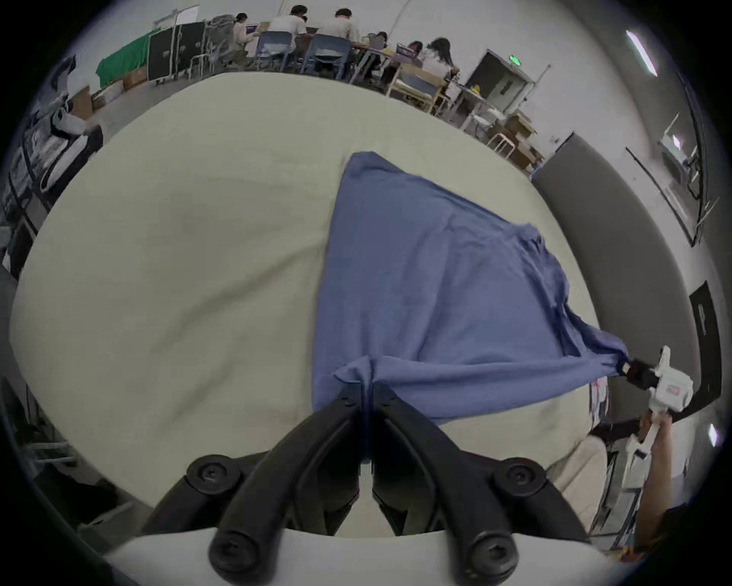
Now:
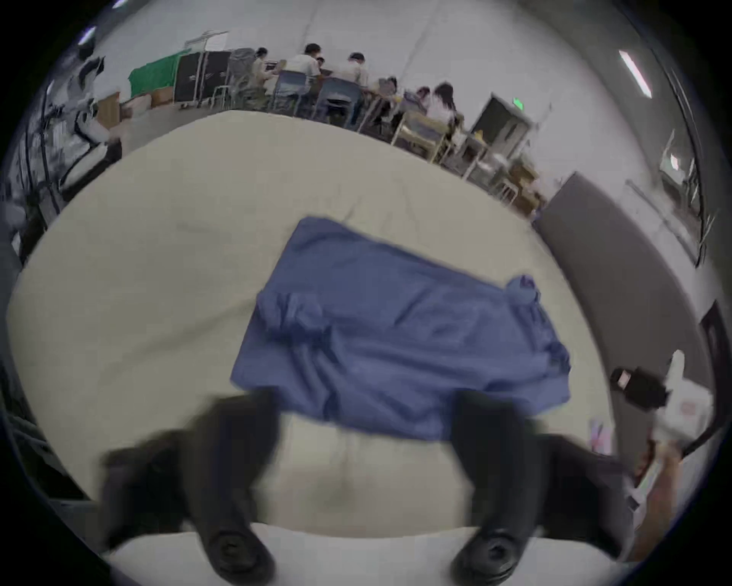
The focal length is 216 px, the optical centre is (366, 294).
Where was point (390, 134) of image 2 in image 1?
[382, 87]
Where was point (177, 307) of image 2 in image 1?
[230, 257]
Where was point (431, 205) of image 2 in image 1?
[446, 157]
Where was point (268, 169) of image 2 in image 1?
[287, 120]
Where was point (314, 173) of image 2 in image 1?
[334, 123]
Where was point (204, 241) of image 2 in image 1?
[242, 190]
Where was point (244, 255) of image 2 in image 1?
[293, 201]
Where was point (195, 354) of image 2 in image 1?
[264, 303]
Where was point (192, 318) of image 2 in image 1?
[252, 267]
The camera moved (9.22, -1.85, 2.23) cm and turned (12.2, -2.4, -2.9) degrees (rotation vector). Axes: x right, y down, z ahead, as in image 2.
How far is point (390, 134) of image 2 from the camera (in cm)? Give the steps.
Match in image 1: (382, 87)
Lens distortion: too large to triangulate
Depth ≈ 317.3 cm
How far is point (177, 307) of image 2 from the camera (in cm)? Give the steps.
Match in image 1: (230, 257)
Lens distortion: too large to triangulate
Depth ≈ 20.5 cm
